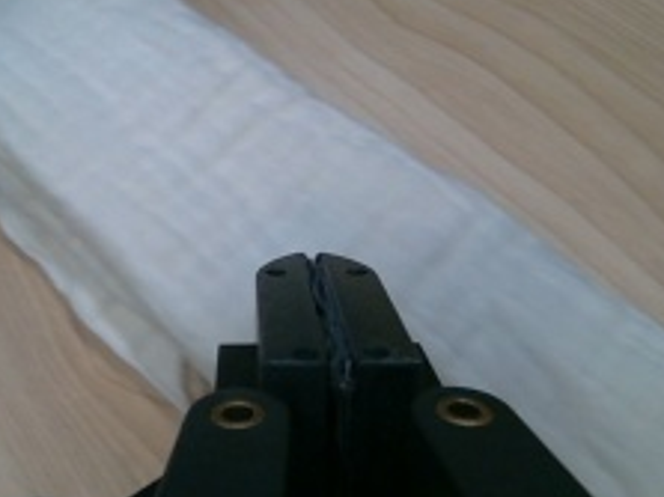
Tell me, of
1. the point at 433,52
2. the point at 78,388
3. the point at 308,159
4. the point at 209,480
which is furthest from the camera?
the point at 433,52

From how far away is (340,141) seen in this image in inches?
6.57

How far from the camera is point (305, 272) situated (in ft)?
0.326

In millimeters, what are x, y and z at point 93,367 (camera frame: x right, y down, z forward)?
(-52, 26, 136)

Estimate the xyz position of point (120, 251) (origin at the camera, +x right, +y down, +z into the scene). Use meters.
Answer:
(-0.050, 0.001, 0.147)

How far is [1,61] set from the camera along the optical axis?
0.177 meters

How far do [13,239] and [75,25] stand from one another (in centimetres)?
7.1

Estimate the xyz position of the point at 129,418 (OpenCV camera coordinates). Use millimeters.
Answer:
(-42, 35, 130)

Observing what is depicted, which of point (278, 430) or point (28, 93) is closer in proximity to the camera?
point (278, 430)

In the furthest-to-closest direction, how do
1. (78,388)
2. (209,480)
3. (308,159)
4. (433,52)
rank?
(433,52), (308,159), (78,388), (209,480)

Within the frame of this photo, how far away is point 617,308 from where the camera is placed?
5.83 inches

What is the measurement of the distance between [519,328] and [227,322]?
0.206 ft

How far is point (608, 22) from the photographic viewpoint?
19.3 centimetres

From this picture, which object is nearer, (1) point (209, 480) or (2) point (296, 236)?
(1) point (209, 480)

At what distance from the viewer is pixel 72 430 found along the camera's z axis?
0.422 ft

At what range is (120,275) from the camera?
14.5 centimetres

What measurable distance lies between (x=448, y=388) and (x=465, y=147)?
0.343 ft

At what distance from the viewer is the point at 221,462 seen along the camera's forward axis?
6.1 cm

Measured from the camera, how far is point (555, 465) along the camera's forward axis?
63mm

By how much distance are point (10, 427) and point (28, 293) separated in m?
0.031

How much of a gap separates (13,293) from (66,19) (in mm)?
88

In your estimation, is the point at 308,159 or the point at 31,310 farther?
the point at 308,159

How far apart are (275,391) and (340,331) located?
1.2cm
